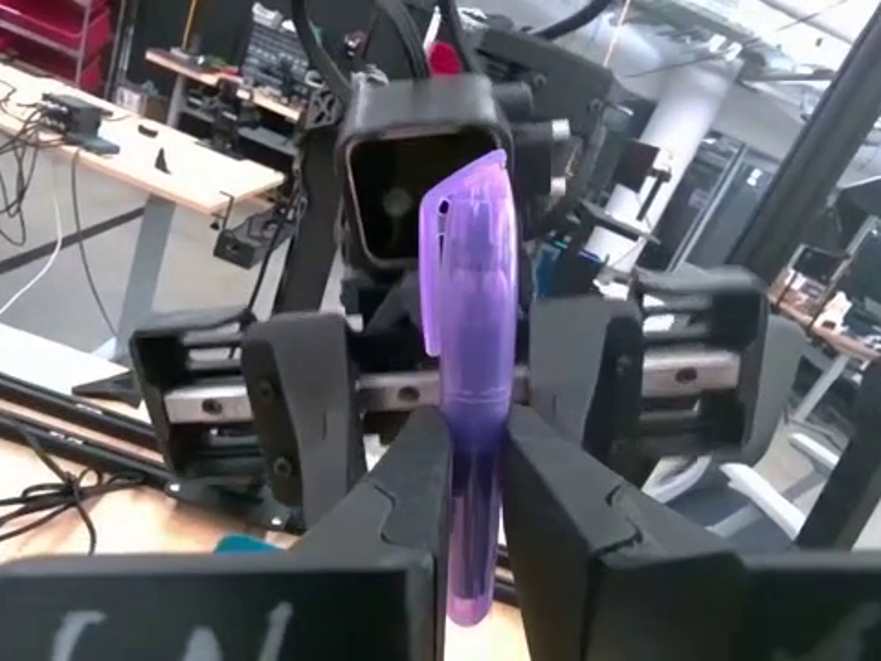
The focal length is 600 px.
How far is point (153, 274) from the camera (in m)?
2.182
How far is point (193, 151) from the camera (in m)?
2.115
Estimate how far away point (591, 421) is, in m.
0.159
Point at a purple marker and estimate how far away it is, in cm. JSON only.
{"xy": [465, 212], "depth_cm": 9.0}
